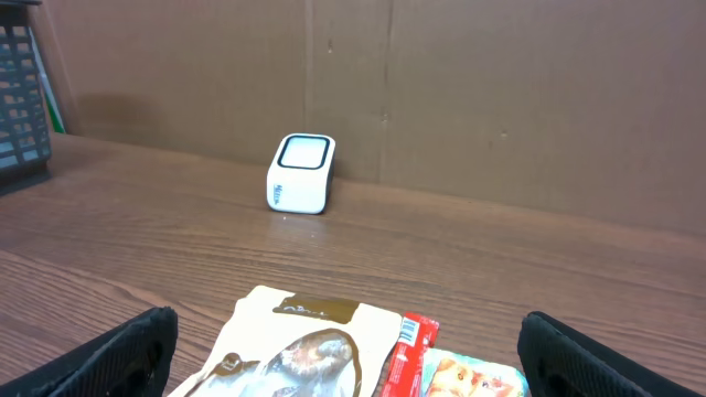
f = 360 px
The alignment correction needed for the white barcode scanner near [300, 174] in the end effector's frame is 74 mm to the left and 114 mm down.
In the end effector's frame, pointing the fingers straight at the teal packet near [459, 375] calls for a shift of 73 mm to the right and 136 mm down.
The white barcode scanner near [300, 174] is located 433 mm from the end effector's fingertips.
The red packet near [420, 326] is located 259 mm from the end effector's fingertips.
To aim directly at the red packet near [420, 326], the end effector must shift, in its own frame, down.
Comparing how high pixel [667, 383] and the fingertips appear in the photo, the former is lower.
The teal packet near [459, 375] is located 181 mm from the end effector's fingertips.
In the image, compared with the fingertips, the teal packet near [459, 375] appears lower.
